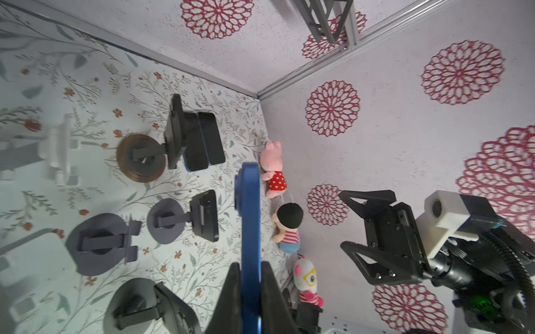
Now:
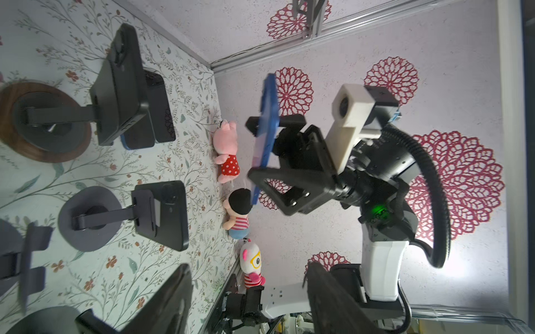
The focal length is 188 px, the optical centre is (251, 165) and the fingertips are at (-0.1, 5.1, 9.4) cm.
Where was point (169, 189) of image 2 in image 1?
[206, 196]
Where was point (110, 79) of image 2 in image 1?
[171, 127]
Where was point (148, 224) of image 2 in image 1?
[198, 224]
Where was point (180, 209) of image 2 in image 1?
[212, 210]
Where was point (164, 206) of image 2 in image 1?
[205, 209]
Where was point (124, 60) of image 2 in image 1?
[175, 115]
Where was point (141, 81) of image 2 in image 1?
[182, 127]
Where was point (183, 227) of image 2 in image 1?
[214, 224]
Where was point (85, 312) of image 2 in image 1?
[159, 283]
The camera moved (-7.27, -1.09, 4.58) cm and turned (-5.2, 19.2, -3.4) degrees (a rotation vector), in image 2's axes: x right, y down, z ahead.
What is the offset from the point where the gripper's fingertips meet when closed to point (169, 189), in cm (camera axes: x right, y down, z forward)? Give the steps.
In image 1: (206, 196)
Lens distortion: small
Without the rotation = (206, 196) rotated by (5.2, -19.2, 3.4) degrees = (130, 177)
Disparity in x = 130 - 169 = -39 px
Pixels from centre = 130 - 251 = -121 px
Depth = (focal length · move right - pixels from centre · move ahead) / disparity = (188 · (-7.27) - (-121) · 4.58) / (-39) = (-1366.76 - (-554.18)) / (-39) = -812.58 / (-39) = 20.8 cm
Right of the camera ≈ -9.2 cm
Down from the camera ≈ 2.5 cm
From the fingertips = (right, down, depth) - fingertips = (-9.2, 2.5, 20.8) - (-0.1, 5.1, 9.4) = (-9.1, -2.6, 11.4) cm
Between the fingers? no
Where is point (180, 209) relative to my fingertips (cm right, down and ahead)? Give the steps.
In image 1: (212, 210)
Lens distortion: small
Without the rotation = (212, 210) rotated by (5.2, -19.2, 3.4) degrees = (137, 193)
Disparity in x = 137 - 180 = -43 px
Pixels from centre = 137 - 251 = -114 px
Depth = (focal length · move right - pixels from centre · move ahead) / disparity = (188 · (-7.27) - (-114) · 4.58) / (-43) = (-1366.76 - (-522.12)) / (-43) = -844.64 / (-43) = 19.6 cm
Right of the camera ≈ -7.4 cm
Down from the camera ≈ 4.3 cm
From the fingertips = (right, down, depth) - fingertips = (-7.4, 4.3, 19.6) - (-0.1, 5.1, 9.4) = (-7.3, -0.8, 10.2) cm
Between the fingers? no
